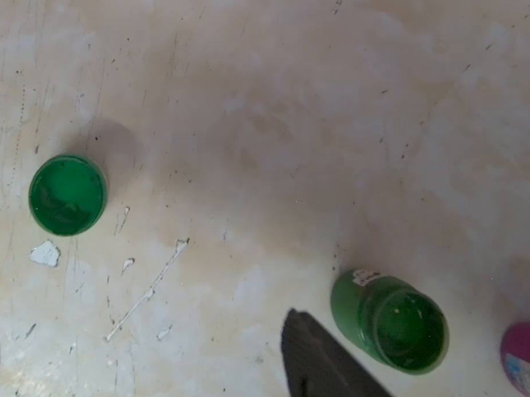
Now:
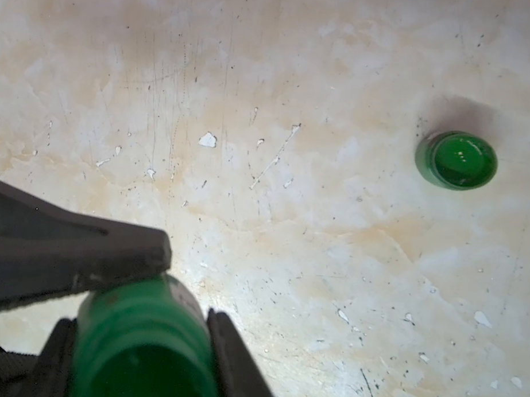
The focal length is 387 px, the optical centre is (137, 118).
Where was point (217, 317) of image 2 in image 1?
moved
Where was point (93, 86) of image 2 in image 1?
out of view
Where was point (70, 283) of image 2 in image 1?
moved
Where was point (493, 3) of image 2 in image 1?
[418, 107]
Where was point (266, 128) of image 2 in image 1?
[140, 240]
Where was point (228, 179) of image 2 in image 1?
[72, 322]
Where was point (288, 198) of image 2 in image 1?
[163, 355]
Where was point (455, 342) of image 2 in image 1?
out of view
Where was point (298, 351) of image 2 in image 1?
out of view
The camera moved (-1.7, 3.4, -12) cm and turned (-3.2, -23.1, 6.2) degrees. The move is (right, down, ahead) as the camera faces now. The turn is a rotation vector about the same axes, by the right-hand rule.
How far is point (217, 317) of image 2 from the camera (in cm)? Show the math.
Same point in image 1: it moved, so can't triangulate
Estimated depth ~ 9.2 cm
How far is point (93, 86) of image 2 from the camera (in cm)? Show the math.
Same point in image 1: out of view, so can't triangulate
Estimated depth ~ 35.5 cm
